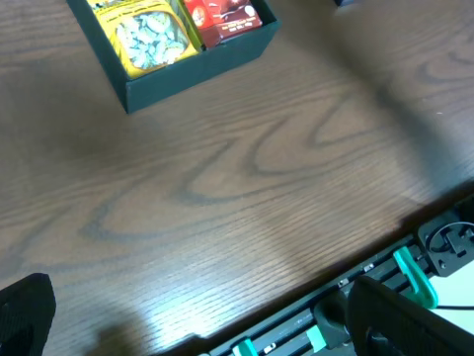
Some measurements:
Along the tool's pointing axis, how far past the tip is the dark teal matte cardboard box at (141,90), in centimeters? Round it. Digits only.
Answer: 29
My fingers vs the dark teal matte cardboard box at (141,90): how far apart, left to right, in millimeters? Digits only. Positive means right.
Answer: -62
